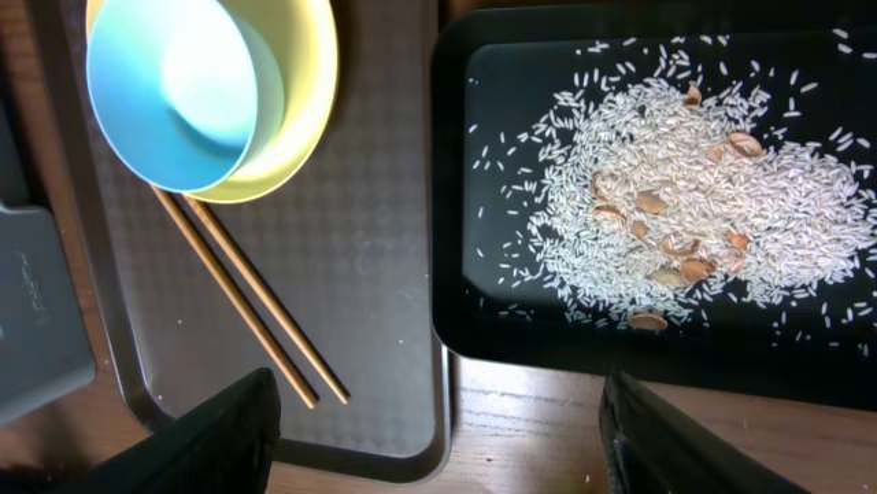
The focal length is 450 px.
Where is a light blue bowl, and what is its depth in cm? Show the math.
Location: (181, 69)
Edges: (91, 96), (281, 96)
Apparent size = 281 - 91 = 190 px
Real size: about 11.6 cm
Depth = focal length * real size / apparent size = 450 * 11.6 / 190 = 27.5 cm
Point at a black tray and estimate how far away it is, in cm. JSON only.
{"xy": [507, 61], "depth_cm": 24.9}
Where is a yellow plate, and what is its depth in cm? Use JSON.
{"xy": [293, 22], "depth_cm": 27.0}
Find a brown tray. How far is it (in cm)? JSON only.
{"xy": [330, 238], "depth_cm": 30.7}
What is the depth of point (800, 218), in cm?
22.9
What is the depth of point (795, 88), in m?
0.216
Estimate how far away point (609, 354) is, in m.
0.261
